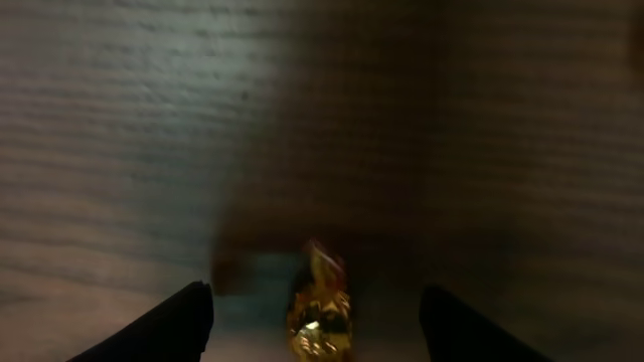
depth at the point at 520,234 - 3.8 inches
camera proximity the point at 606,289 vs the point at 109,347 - The point at 109,347
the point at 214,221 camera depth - 3.8 inches
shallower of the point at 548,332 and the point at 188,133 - The point at 188,133
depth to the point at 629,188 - 3.7 inches
